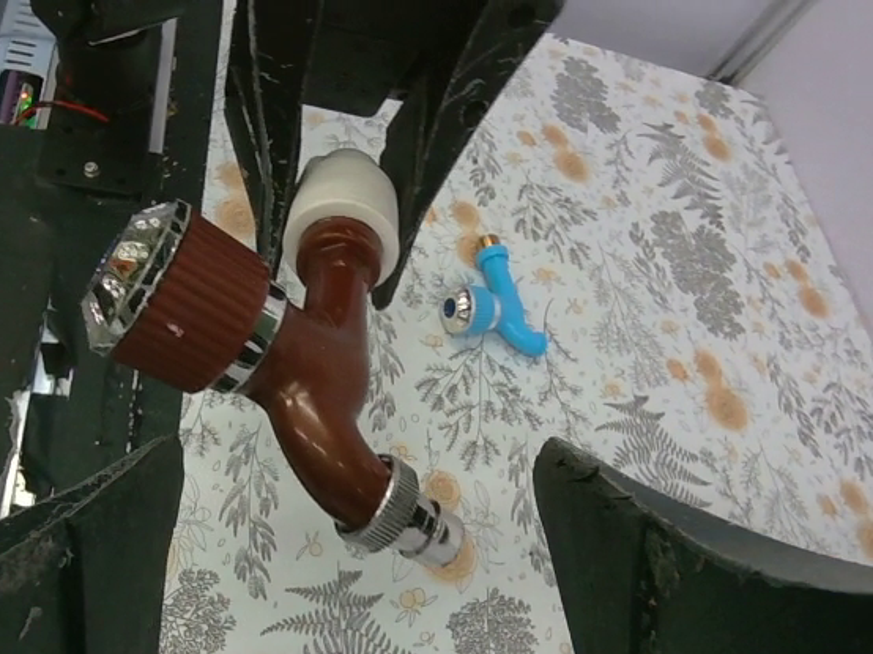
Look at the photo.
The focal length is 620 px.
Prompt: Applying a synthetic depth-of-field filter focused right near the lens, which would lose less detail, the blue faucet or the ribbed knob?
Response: the ribbed knob

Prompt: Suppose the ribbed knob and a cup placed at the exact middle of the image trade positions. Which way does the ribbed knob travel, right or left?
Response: right

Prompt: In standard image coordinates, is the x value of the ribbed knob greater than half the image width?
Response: no

